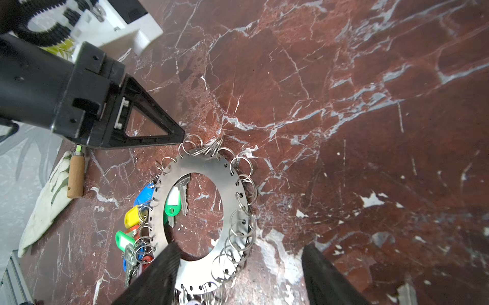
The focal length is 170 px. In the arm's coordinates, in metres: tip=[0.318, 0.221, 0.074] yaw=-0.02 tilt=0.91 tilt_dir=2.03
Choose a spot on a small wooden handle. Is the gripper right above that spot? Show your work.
Small wooden handle: at (76, 174)
Spot straight below the gripper: (275, 237)
Offset right in the picture ≈ -0.397 m
Offset up in the picture ≈ 0.090 m
Picture right, in the arm's axes = (cos(yaw), sin(yaw)) = (cos(-0.02), sin(-0.02)) = (1.000, -0.020)
Picture up, in the arm's axes = (-sin(yaw), cos(yaw)) = (0.020, 1.000)
Move = offset right × picture right + offset up × picture up = -0.397 × (1.000, -0.020) + 0.090 × (0.020, 1.000) = (-0.395, 0.098) m
Goal = tip + move = (0.318, 0.221) + (-0.395, 0.098) = (-0.077, 0.319) m
Distance to move = √((-0.395)² + 0.098²) = 0.407 m
Lined up (within 0.02 m)? 0.407 ≥ 0.02, so no
